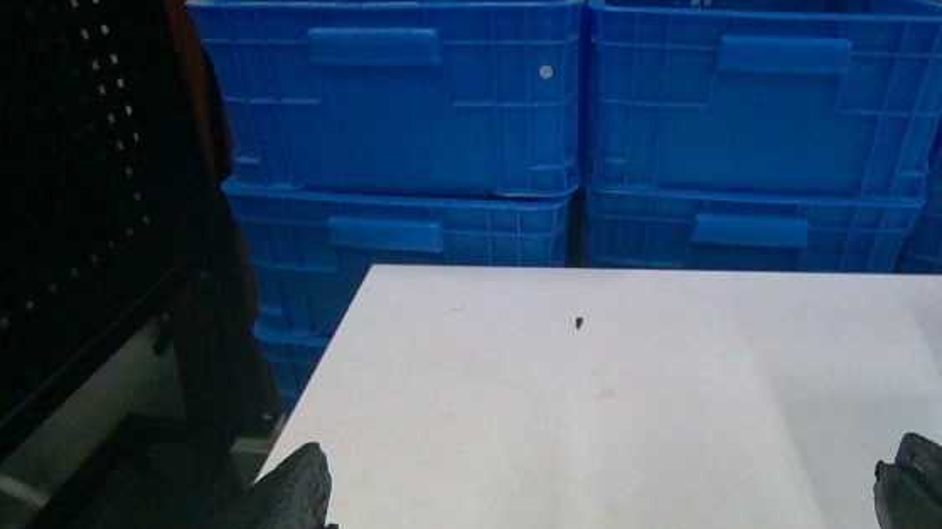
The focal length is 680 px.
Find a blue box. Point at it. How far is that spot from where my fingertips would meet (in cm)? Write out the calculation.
Where the fingertips would meet: at (613, 451), depth ~ 10.0 cm
Blue box: at (371, 78), depth ~ 54.1 cm
Ahead = object depth - fingertip depth = 54.1 - 10.0 = 44.1 cm
Right of the fingertips ~ -15.4 cm
Down from the fingertips ~ -19.8 cm
Distance = sqrt(ahead**2 + right**2 + down**2) = sqrt(44.1**2 + (-15.4)**2 + (-19.8)**2) = 50.7 cm
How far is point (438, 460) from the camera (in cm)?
40.2
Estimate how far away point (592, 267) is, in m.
0.673
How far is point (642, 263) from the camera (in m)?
0.655
